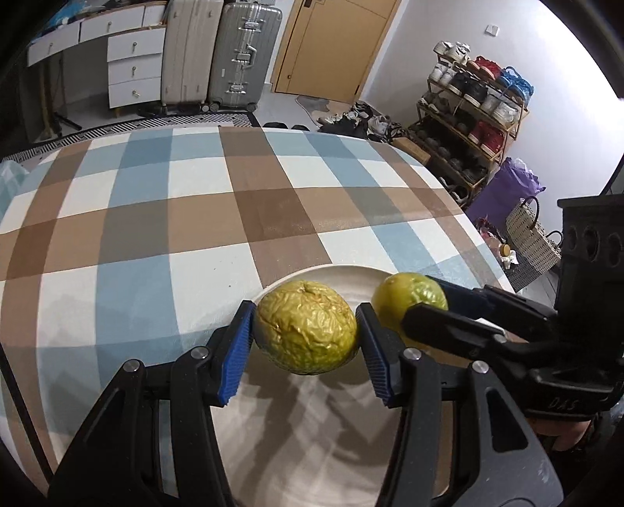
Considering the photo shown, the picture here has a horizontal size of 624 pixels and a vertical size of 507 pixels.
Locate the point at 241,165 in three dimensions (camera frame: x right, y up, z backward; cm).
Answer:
(-7.1, 8.7, -24.6)

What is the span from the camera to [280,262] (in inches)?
7.26

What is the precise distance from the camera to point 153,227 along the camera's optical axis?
0.166 metres

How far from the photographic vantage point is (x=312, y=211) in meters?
0.232

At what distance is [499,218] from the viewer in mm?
947

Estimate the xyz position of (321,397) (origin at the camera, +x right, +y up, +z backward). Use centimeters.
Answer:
(1.0, -9.3, -12.4)

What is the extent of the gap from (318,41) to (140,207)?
2.126 m

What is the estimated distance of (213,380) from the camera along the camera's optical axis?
0.211 feet

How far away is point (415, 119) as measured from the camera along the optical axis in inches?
65.35

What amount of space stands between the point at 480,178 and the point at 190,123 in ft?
5.627

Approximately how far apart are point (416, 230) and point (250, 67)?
1396 millimetres

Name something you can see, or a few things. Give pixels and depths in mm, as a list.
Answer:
- plate [312,429]: 110 mm
- checked tablecloth [156,218]: 172 mm
- wrinkly yellow-green fruit [306,330]: 90 mm
- shoe rack [474,113]: 1053 mm

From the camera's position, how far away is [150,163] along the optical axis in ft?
0.684

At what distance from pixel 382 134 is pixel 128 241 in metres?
1.848

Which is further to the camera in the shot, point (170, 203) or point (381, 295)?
point (170, 203)

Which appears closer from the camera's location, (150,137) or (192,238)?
(192,238)

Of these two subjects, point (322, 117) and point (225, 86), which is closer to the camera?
point (225, 86)

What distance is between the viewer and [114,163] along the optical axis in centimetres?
19.2
